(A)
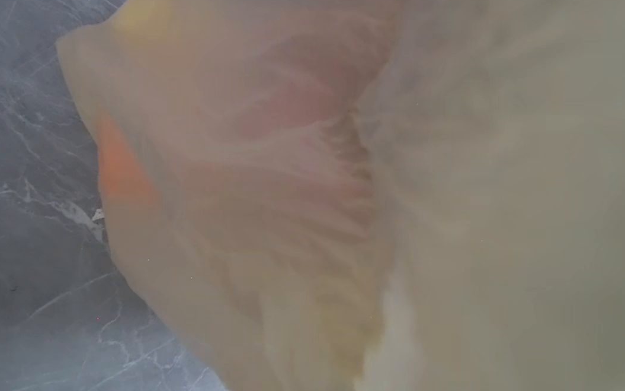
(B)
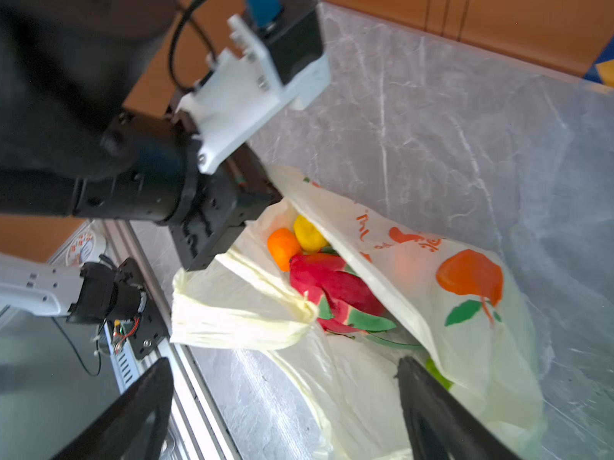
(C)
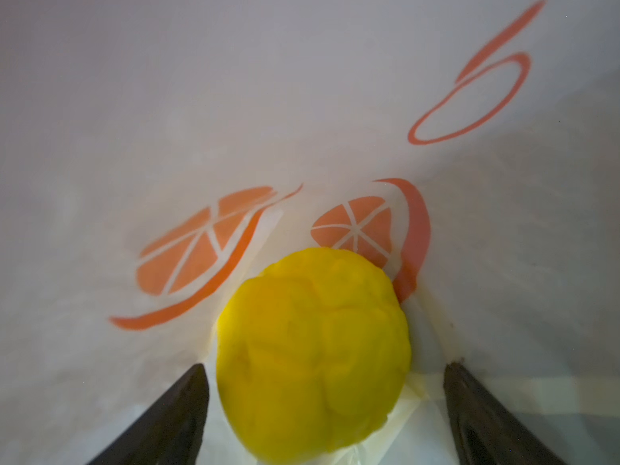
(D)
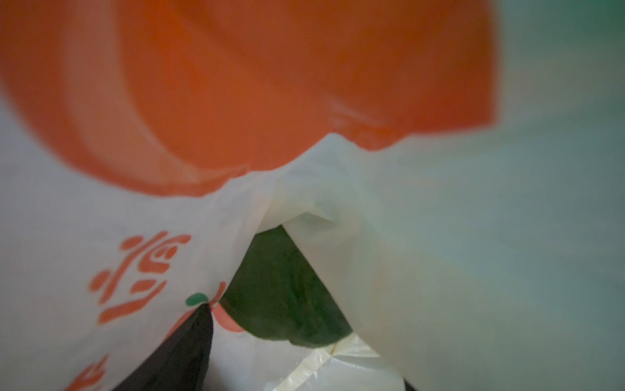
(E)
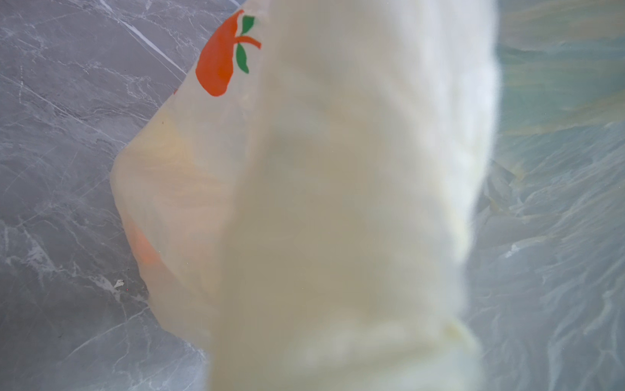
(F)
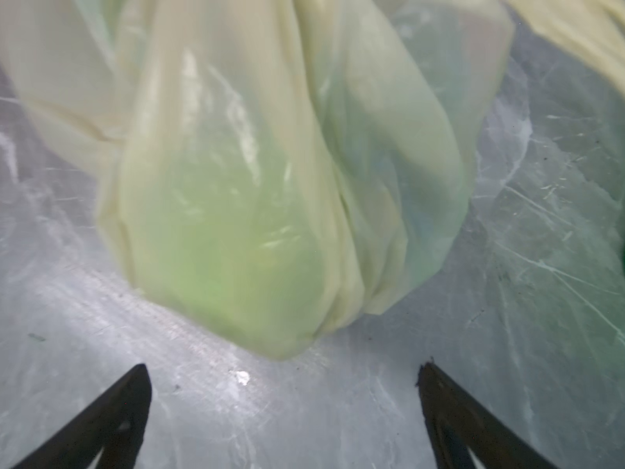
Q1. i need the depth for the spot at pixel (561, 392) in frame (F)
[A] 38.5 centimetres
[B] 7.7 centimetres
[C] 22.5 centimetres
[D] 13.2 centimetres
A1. C

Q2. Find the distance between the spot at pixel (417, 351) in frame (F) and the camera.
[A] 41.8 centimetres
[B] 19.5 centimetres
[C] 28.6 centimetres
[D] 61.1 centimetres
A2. B

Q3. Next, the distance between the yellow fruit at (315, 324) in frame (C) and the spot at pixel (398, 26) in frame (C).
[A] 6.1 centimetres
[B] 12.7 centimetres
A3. B

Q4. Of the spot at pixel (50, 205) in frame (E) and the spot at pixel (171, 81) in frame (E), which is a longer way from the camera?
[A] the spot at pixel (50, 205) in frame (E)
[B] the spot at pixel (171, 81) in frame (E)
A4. B

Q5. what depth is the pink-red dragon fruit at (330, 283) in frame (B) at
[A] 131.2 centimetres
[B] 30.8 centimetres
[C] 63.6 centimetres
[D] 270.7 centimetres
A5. B

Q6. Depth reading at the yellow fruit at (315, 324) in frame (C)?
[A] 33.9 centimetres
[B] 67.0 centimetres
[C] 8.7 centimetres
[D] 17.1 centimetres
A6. C

